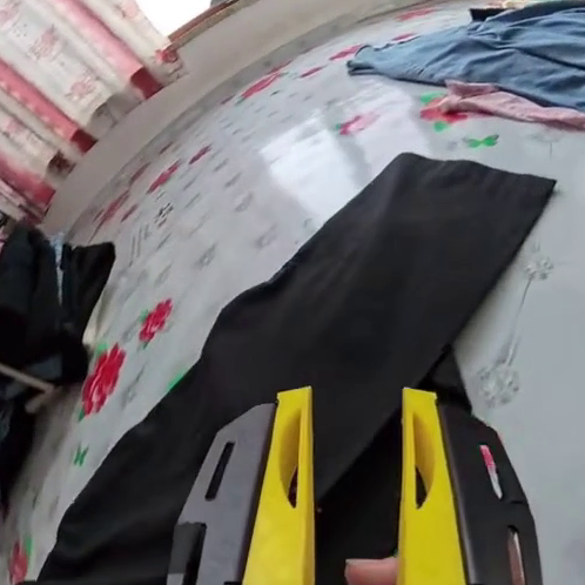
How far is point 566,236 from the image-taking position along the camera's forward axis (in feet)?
0.78

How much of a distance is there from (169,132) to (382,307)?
1.59 metres

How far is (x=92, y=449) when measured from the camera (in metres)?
0.45

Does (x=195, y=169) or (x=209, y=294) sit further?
(x=195, y=169)

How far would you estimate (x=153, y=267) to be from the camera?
65.8 centimetres

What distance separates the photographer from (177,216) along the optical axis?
742 mm

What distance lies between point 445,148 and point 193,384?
1.415ft

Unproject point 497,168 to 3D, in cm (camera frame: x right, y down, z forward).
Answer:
(22.1, -15.7, 33.0)

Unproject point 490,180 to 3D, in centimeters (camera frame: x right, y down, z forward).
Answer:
(20.7, -13.7, 32.3)

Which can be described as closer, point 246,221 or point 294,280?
point 294,280

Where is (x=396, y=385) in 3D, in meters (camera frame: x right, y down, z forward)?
(0.079, 0.068, 0.233)

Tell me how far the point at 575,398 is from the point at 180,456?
0.37m

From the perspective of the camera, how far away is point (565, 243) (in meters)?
0.23

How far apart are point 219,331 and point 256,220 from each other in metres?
0.20

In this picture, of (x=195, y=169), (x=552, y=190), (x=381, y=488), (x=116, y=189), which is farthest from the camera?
(x=116, y=189)

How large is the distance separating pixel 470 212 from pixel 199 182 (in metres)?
0.66

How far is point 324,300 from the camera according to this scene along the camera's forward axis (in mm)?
329

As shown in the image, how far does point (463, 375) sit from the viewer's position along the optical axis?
0.701 ft

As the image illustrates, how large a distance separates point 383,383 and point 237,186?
52.2 cm

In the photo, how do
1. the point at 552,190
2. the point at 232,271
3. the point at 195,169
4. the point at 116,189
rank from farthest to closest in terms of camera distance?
1. the point at 116,189
2. the point at 195,169
3. the point at 232,271
4. the point at 552,190

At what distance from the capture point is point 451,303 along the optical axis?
253mm

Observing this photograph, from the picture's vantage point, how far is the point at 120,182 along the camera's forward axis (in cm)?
150.5
